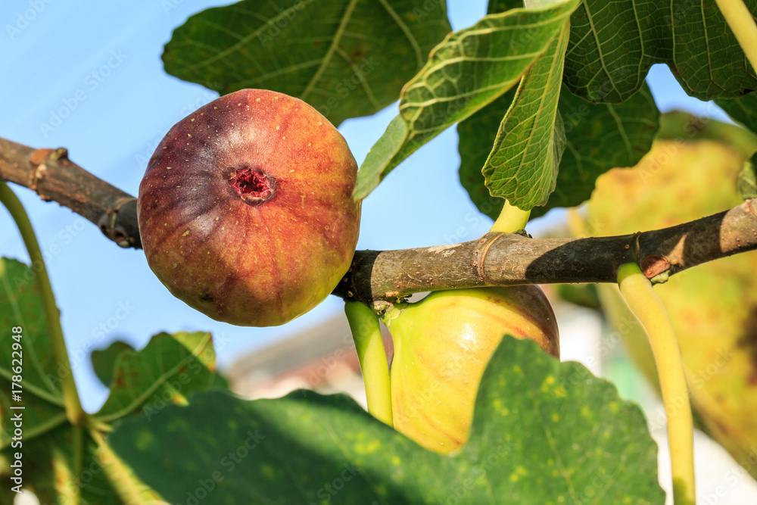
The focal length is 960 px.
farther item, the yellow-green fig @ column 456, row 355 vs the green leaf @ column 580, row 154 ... the green leaf
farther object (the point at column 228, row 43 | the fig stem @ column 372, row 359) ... the point at column 228, row 43
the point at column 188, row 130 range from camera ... 21.0 cm
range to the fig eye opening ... 20.7 cm
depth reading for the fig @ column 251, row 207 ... 20.3 cm
